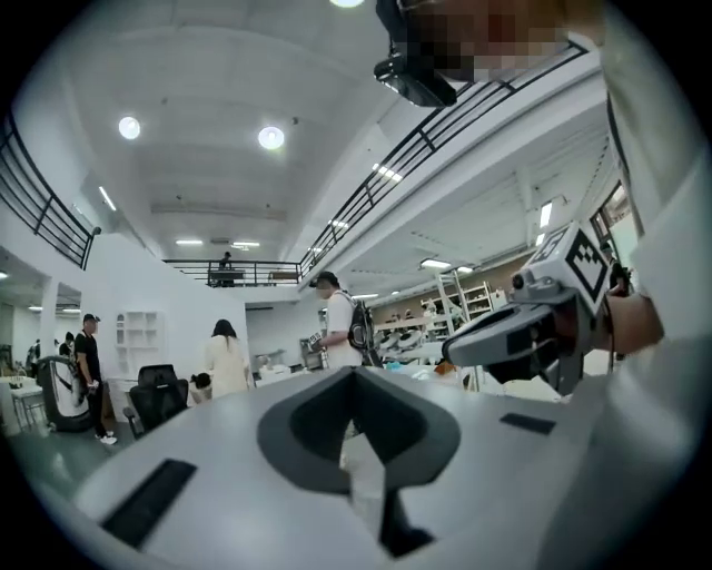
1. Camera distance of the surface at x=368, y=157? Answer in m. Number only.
4.46
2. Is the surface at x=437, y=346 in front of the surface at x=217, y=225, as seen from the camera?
yes
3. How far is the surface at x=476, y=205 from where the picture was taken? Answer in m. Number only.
2.17
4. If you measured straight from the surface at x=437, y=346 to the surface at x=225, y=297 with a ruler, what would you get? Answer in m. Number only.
3.93
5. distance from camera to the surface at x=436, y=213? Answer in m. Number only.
1.85
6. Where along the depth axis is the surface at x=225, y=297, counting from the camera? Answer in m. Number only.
2.92
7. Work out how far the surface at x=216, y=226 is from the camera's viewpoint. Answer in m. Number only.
5.31
